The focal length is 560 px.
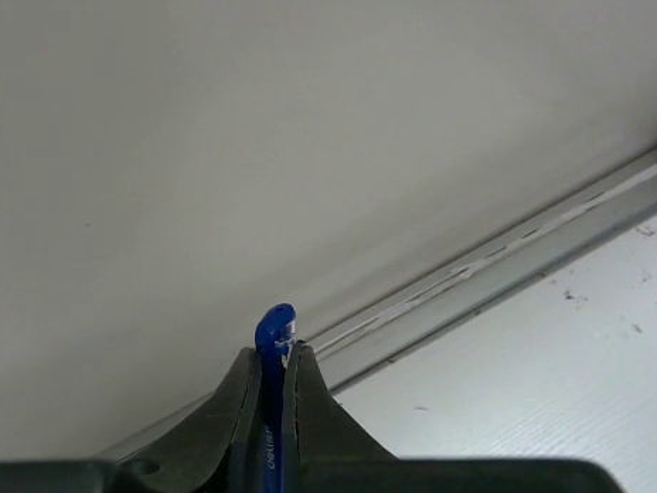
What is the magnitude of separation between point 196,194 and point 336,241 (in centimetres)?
10.5

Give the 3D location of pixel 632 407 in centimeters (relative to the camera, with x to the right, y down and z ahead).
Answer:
(18.2, 9.6, 33.6)

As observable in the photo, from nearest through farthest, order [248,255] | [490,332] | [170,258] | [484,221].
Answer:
1. [170,258]
2. [248,255]
3. [490,332]
4. [484,221]

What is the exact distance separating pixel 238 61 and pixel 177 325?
0.161m

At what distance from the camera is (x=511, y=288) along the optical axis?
1.325 ft

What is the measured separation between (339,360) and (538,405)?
13.0cm

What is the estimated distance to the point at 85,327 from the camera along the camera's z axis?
0.283 m

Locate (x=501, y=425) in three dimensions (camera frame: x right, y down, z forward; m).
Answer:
(0.105, 0.109, 0.338)

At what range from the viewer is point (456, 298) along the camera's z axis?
0.404m

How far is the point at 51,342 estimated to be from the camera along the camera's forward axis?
0.913 feet

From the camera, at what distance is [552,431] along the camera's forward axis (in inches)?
13.10

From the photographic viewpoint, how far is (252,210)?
285 mm

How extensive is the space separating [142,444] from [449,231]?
26.0 centimetres

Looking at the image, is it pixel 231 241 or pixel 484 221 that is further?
pixel 484 221

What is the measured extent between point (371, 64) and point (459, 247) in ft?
0.654

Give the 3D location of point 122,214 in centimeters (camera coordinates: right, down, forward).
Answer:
(-9.2, -1.4, 24.6)

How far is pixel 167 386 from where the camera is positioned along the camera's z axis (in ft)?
1.177

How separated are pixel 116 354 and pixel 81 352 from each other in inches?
0.84

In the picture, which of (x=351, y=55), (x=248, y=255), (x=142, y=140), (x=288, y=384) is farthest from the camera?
(x=248, y=255)

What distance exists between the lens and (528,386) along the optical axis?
352 mm

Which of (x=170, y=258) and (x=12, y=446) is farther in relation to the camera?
(x=12, y=446)

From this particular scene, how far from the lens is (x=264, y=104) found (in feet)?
0.800

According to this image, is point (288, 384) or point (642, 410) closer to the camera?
point (288, 384)
